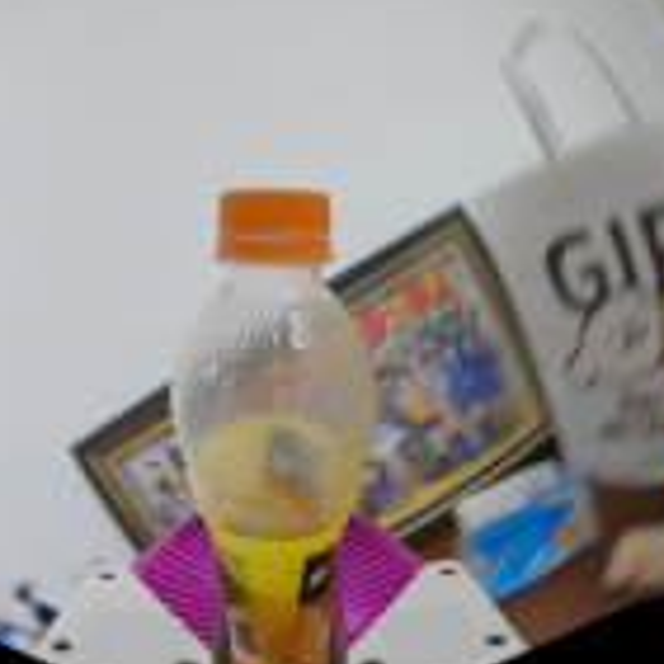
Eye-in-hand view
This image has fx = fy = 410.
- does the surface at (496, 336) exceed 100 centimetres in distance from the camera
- No.
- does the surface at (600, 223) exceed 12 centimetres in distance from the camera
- Yes.
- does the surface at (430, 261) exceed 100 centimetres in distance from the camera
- No.
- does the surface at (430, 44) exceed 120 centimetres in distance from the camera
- No.
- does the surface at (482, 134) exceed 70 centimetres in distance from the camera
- No.
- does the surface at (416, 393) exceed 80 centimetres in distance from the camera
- No.
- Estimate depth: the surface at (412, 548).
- 48.4 centimetres.
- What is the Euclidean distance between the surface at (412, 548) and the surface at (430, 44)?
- 75.1 centimetres.
